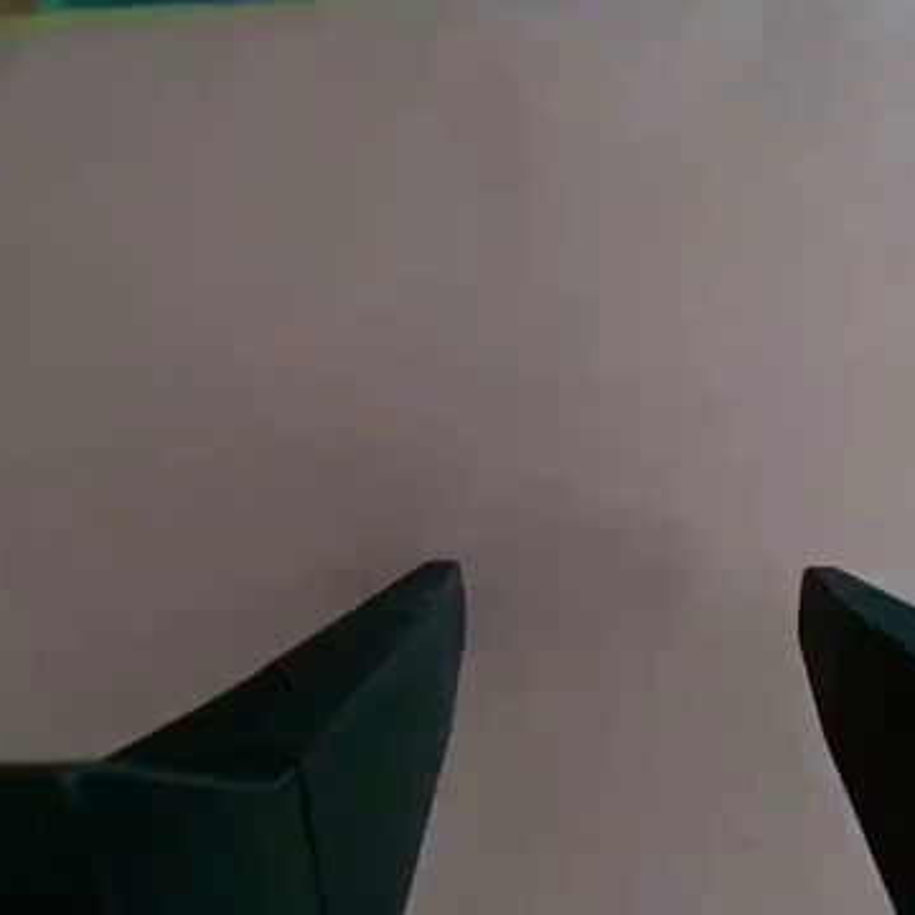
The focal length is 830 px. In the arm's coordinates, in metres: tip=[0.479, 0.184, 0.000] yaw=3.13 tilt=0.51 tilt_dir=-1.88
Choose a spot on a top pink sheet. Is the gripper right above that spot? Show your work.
Top pink sheet: at (585, 306)
Going straight down, the gripper lands at: (630, 599)
Gap right in the image ≈ -0.006 m
Gap up in the image ≈ 0.042 m
Image right, in the arm's axes = (cos(yaw), sin(yaw)) = (cos(3.13), sin(3.13)) = (-1.000, 0.012)
Image up, in the arm's axes = (-sin(yaw), cos(yaw)) = (-0.012, -1.000)
Move = gap right × image right + gap up × image up = -0.006 × (-1.000, 0.012) + 0.042 × (-0.012, -1.000) = (0.005, -0.042) m
Goal = tip + move = (0.479, 0.184) + (0.005, -0.042) = (0.484, 0.142) m
Distance to move = √(0.005² + (-0.042)²) = 0.042 m
Lined up (within 0.02 m)? 0.042 ≥ 0.02, so no
